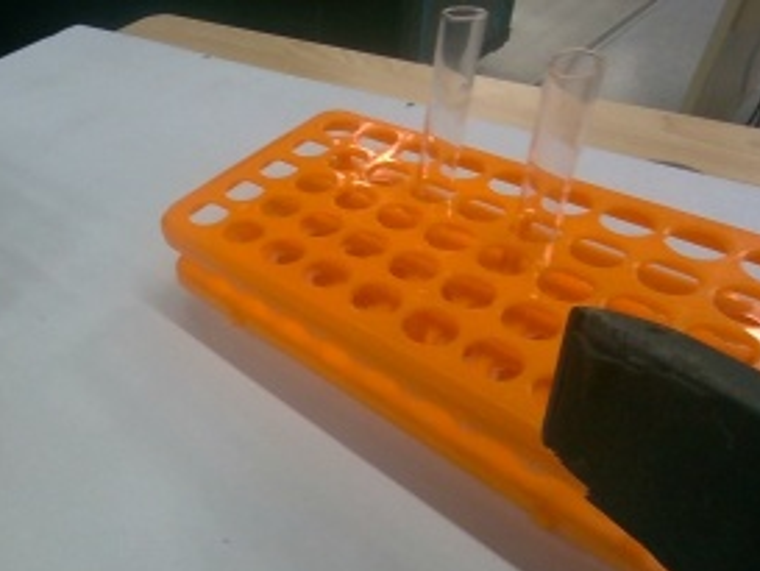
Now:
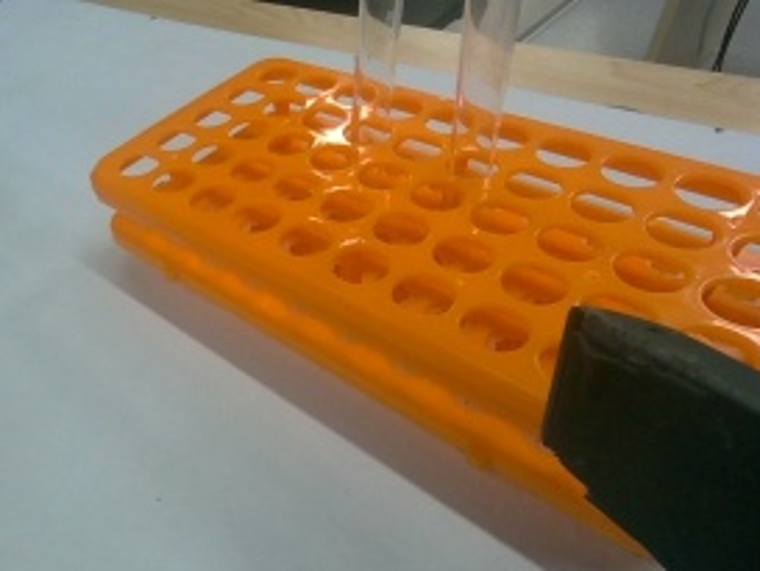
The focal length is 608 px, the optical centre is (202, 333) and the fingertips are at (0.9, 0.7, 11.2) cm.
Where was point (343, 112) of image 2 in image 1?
[407, 169]
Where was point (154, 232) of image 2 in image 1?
[219, 277]
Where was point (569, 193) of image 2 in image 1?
[635, 262]
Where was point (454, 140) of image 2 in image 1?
[521, 203]
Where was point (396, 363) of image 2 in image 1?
[460, 421]
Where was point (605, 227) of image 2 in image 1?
[673, 299]
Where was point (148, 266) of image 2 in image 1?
[213, 309]
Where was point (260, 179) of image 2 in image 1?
[326, 233]
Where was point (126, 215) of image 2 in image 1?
[192, 259]
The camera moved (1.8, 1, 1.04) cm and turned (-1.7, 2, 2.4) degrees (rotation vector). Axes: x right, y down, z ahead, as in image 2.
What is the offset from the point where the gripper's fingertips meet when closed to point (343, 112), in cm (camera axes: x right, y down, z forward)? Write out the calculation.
Match in image 1: (407, 169)
Lens distortion: small
With the camera's turn undone = (407, 169) rotated by (1.7, -2, -2.4) degrees = (378, 143)
Shift in x = 378 - 343 = 35 px
Pixels from centre = 378 - 202 = 176 px
Depth = (focal length · move right - pixels from centre · move ahead) / shift = (608 · 1.8 - 176 · 1.04) / 35 = (1094.4 - 183.04) / 35 = 911.36 / 35 = 26.0 cm
Right of the camera = (x - centre x) · depth / focal length = (343 - 202) · 26.0 / 608 = 6.0 cm
Down from the camera = (y - centre y) · depth / focal length = (112 - 333) · 26.0 / 608 = -9.5 cm
From the fingertips = (right, down, depth) - fingertips = (6.0, -9.5, 26.0) - (0.9, 0.7, 11.2) = (5.1, -10.2, 14.8) cm
Between the fingers? no
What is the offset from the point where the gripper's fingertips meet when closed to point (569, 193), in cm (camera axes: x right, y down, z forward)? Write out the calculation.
Match in image 1: (635, 262)
Lens distortion: small
With the camera's turn undone = (635, 262) rotated by (1.7, -2, -2.4) degrees = (602, 228)
Shift in y = 228 - 193 = 35 px
Pixels from centre = 228 - 333 = -105 px
Depth = (focal length · move down - pixels from centre · move ahead) / shift = (608 · 1 - (-105) · 1.04) / 35 = (608 - (-109.2)) / 35 = 717.2 / 35 = 20.5 cm
Right of the camera = (x - centre x) · depth / focal length = (569 - 202) · 20.5 / 608 = 12.4 cm
Down from the camera = (y - centre y) · depth / focal length = (193 - 333) · 20.5 / 608 = -4.7 cm
From the fingertips = (right, down, depth) - fingertips = (12.4, -4.7, 20.5) - (0.9, 0.7, 11.2) = (11.5, -5.4, 9.3) cm
Between the fingers? no
